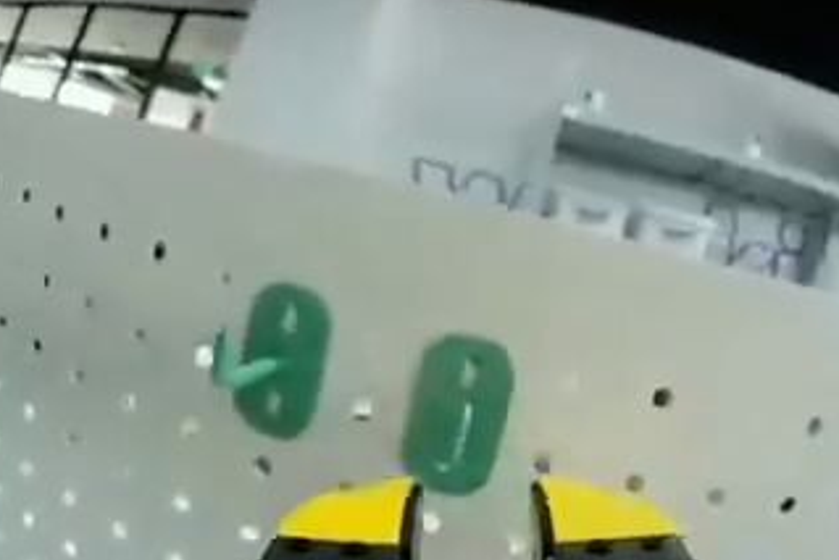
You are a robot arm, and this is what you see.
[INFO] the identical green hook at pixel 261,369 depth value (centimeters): 14.6
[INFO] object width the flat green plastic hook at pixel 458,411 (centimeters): 2.6
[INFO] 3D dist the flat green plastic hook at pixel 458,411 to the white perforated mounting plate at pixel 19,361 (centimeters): 17.2
